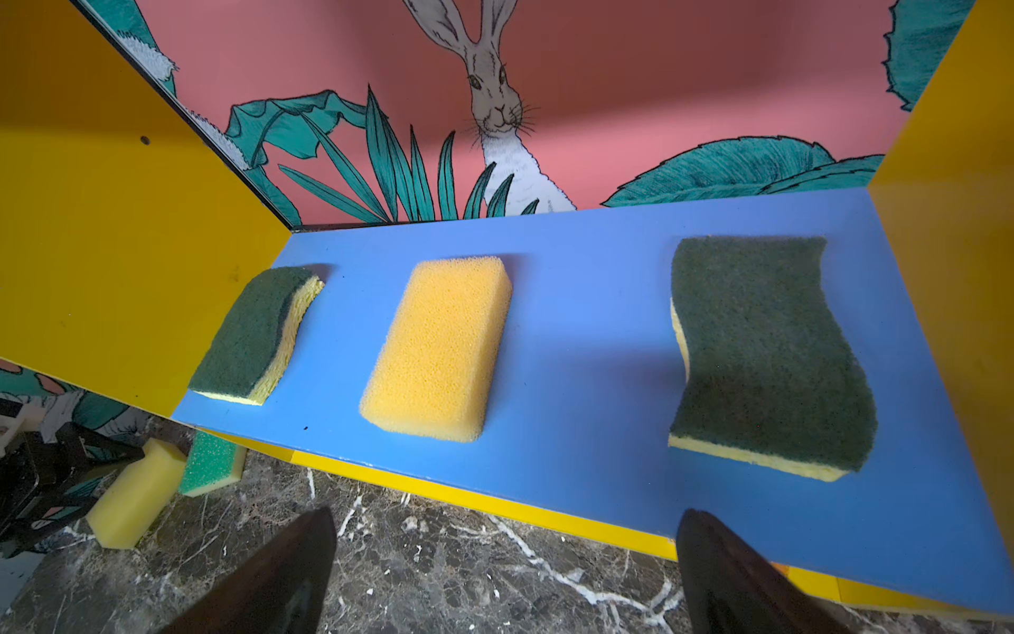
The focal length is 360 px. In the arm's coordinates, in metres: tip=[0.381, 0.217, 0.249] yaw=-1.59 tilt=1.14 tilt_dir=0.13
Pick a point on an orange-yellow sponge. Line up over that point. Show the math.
Orange-yellow sponge: pixel (439, 352)
Where the gripper would land: (593, 587)
Gap right in the picture ≈ -0.056 m
Gap up in the picture ≈ 0.101 m
Picture right, in the arm's axes = (cos(yaw), sin(yaw)) = (cos(-1.59), sin(-1.59)) = (-0.019, -1.000)
Picture up, in the arm's axes = (-sin(yaw), cos(yaw)) = (1.000, -0.019)
Move = gap right · picture right + gap up · picture up = -0.056 · (-0.019, -1.000) + 0.101 · (1.000, -0.019) = (0.102, 0.054) m
Target = tip + move = (0.381, 0.217) + (0.102, 0.054) = (0.483, 0.271) m
Distance to move = √(0.102² + 0.054²) = 0.115 m
Already lined up (within 0.02 m)? 0.115 ≥ 0.02, so no
